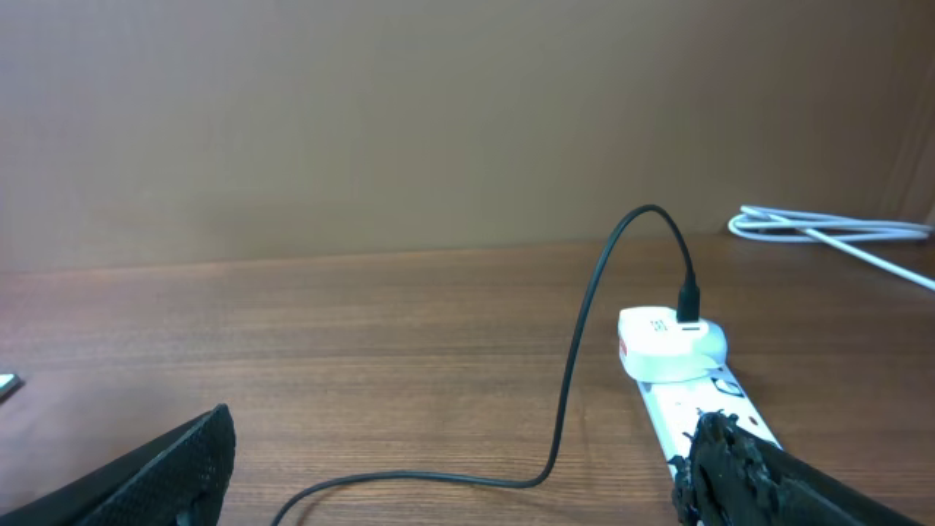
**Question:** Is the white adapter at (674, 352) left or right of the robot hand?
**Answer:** Right.

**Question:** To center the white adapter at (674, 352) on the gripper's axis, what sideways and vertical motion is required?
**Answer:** 143 millimeters right; 120 millimeters down.

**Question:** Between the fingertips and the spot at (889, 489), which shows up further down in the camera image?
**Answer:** The spot at (889, 489).

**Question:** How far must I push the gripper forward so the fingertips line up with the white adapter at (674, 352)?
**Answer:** Around 198 millimeters.

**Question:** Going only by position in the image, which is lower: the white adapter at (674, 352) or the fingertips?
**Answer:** The fingertips.

